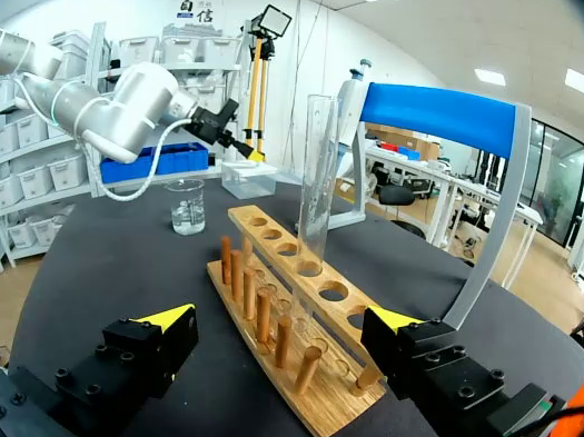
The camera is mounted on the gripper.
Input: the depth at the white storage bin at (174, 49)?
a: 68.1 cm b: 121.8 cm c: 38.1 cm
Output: b
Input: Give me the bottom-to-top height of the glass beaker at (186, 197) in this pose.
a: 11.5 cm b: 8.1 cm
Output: b
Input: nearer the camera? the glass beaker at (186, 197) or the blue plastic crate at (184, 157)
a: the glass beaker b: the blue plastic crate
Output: a
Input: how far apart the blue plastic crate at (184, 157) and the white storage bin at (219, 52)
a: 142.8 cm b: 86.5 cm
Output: b
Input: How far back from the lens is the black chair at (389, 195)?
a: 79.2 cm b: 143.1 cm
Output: b
